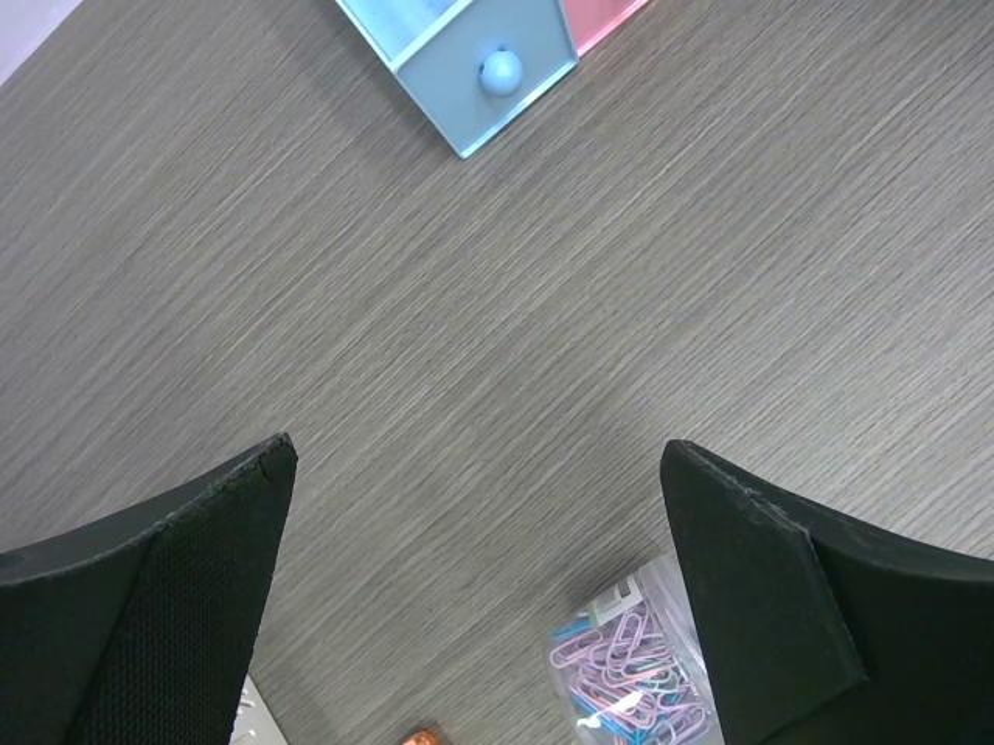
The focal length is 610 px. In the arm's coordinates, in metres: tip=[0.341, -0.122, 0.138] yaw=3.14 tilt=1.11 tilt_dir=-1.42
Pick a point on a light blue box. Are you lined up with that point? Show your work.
Light blue box: at (474, 61)
Where the gripper would land if lowered vertically: (571, 475)
Offset right in the picture ≈ -0.025 m
Offset up in the picture ≈ 0.169 m
Picture right, in the arm's axes = (cos(yaw), sin(yaw)) = (cos(3.14), sin(3.14)) = (-1.000, 0.002)
Picture up, in the arm's axes = (-sin(yaw), cos(yaw)) = (-0.002, -1.000)
Move = offset right × picture right + offset up × picture up = -0.025 × (-1.000, 0.002) + 0.169 × (-0.002, -1.000) = (0.025, -0.169) m
Target = tip + move = (0.341, -0.122) + (0.025, -0.169) = (0.366, -0.291) m
Distance to move = √(0.025² + (-0.169)²) = 0.171 m
Lined up (within 0.02 m)? 0.171 ≥ 0.02, so no
